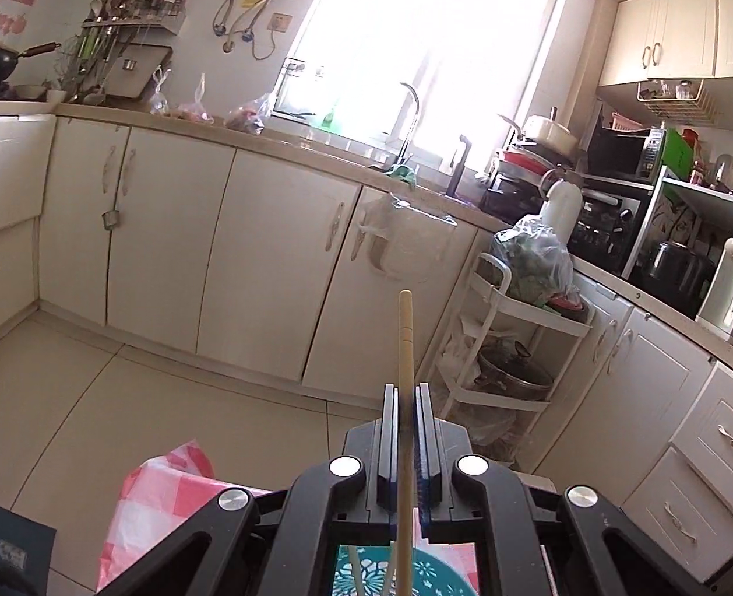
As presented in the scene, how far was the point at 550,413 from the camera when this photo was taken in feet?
3.234

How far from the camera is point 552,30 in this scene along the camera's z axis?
124.2 centimetres

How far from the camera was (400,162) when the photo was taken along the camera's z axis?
4.290 ft

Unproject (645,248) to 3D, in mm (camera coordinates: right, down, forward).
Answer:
(947, -178, 949)

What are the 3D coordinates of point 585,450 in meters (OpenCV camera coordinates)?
(0.606, 0.431, 0.805)

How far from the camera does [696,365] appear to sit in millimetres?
536

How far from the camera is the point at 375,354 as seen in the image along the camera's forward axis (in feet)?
3.728

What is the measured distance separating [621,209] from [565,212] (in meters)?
0.245

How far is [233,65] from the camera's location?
1188 millimetres

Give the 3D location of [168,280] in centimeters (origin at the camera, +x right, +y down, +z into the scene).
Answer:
(-61.0, -5.4, 98.4)

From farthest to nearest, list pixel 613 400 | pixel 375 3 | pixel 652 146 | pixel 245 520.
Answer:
pixel 375 3 → pixel 652 146 → pixel 613 400 → pixel 245 520

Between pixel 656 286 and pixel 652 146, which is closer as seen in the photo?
pixel 656 286

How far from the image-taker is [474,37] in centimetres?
129.6

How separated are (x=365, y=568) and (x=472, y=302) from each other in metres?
0.862

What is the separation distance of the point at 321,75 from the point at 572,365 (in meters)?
1.474

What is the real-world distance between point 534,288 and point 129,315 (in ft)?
4.037

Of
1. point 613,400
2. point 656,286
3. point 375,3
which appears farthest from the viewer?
point 375,3

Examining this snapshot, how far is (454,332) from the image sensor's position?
1033 mm

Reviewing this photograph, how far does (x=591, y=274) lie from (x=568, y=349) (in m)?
0.249

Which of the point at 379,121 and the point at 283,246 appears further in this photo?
the point at 379,121

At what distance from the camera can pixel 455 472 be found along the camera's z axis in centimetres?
7.5

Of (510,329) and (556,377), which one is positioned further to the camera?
(510,329)

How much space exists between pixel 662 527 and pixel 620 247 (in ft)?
3.045
